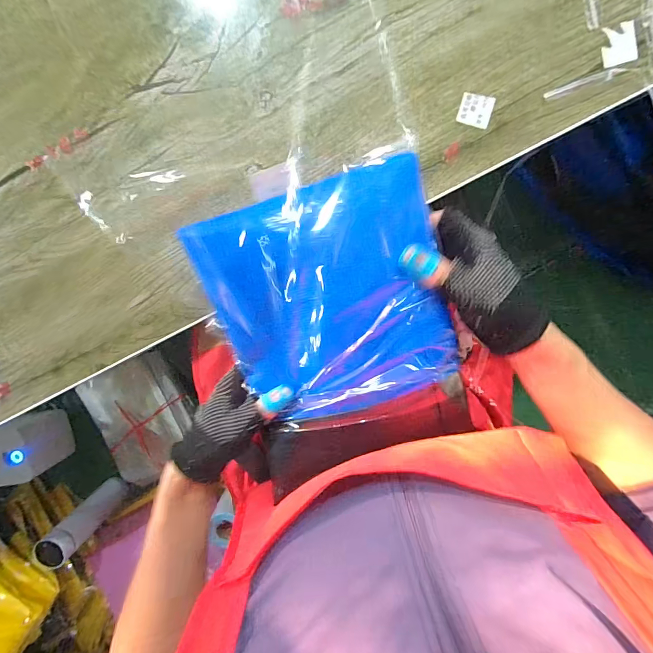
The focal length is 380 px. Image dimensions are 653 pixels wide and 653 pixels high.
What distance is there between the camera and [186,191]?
1.259ft

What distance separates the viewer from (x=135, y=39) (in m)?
0.368

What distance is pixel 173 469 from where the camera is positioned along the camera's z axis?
0.332 meters

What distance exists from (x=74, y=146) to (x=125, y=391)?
0.606m

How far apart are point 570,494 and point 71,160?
0.512 metres

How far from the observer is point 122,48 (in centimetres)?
36.9

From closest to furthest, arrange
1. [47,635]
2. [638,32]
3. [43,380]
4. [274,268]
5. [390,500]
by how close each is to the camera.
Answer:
[390,500] → [274,268] → [638,32] → [43,380] → [47,635]

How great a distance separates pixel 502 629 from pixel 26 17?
1.992 feet

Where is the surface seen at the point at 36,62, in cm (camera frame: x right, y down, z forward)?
(-29.0, -26.3, 37.6)

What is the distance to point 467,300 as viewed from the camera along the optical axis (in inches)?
11.15

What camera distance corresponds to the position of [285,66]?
36.6cm

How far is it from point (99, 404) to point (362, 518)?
828mm

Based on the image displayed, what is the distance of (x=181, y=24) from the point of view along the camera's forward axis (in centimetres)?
36.6

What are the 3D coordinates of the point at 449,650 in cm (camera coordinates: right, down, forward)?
(5.3, 14.1, 16.3)

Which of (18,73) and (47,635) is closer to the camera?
(18,73)

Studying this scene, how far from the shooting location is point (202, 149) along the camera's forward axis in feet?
1.240

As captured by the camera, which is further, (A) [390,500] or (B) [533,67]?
(B) [533,67]

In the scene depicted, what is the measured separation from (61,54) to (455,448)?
511 millimetres

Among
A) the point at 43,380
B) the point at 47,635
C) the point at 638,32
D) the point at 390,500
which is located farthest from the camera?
the point at 47,635

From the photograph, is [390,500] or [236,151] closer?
[390,500]

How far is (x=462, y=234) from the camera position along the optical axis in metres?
0.310

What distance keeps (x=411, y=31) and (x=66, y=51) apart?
1.103ft

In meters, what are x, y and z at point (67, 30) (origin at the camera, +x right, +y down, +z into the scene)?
(-0.255, -0.289, 0.371)
